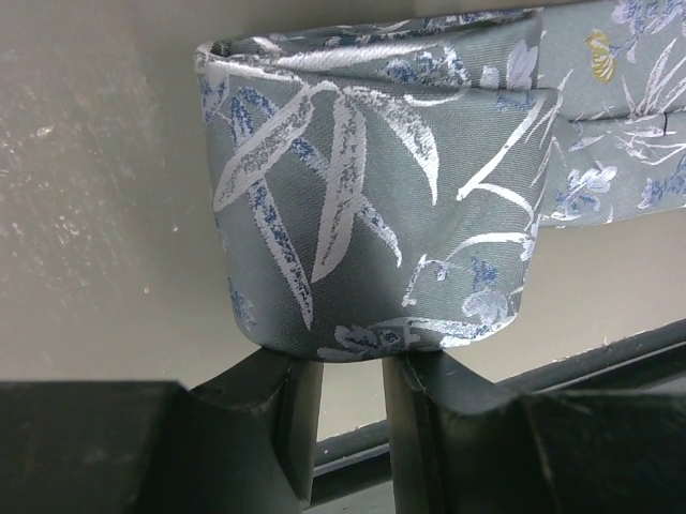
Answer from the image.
Along the camera's viewing axis, the spot at x=232, y=169 is 0.082 metres out.
Along the camera's viewing axis, the spot at x=176, y=54 is 0.106 metres out.
Along the camera's viewing axis, the spot at x=500, y=145 is 0.084 metres out.
Along the camera's viewing axis, the spot at x=585, y=46 is 0.132 metres out.
Along the camera's viewing axis, the spot at x=132, y=97 is 0.107 metres out.
Along the camera's viewing axis, the spot at x=455, y=399 is 0.067 metres out.
In this image, the depth of the spot at x=516, y=175 is roughly 0.089 metres.
The direct distance between the spot at x=132, y=97 and the spot at x=516, y=175 works out to 0.096 metres.
